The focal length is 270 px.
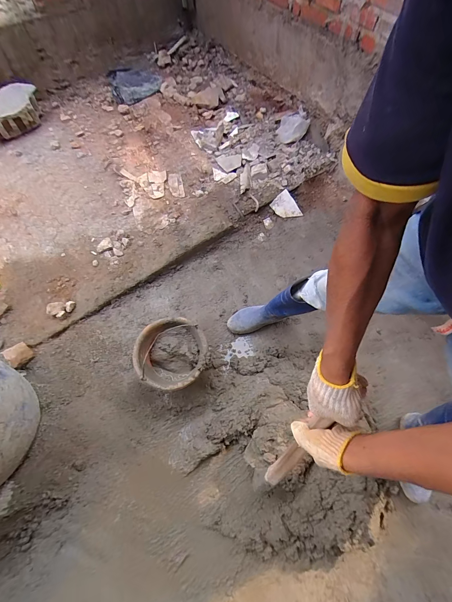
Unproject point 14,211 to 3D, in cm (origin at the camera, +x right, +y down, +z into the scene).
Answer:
(-110.2, -46.8, 142.7)

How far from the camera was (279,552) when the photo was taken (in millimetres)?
824

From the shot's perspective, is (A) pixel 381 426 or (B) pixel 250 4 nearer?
(A) pixel 381 426

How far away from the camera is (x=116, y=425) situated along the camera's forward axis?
1012mm

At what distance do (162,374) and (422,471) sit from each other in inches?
33.84

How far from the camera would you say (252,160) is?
1.453 m

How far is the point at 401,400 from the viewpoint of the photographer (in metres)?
1.008

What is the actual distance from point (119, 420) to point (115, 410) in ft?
0.137

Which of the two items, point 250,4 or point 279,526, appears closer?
point 279,526

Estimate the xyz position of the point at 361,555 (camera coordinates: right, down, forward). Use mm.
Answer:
(414, 782, 839)

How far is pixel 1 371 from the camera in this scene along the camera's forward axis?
0.881 meters

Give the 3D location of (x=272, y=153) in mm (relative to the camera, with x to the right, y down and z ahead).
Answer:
(254, -805, 1487)

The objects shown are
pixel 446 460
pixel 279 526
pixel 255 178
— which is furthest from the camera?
pixel 255 178

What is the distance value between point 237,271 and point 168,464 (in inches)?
32.41

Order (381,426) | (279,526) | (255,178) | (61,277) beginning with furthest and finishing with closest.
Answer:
1. (255,178)
2. (61,277)
3. (381,426)
4. (279,526)

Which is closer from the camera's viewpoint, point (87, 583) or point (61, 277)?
point (87, 583)

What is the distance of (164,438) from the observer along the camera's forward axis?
99.6 centimetres

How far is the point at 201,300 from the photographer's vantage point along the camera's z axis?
1.210 meters

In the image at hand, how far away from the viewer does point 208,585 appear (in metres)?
0.819

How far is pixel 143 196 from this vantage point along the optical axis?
4.743 feet

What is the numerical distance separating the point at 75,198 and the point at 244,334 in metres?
1.149

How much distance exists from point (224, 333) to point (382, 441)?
807 mm

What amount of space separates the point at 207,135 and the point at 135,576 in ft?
6.321
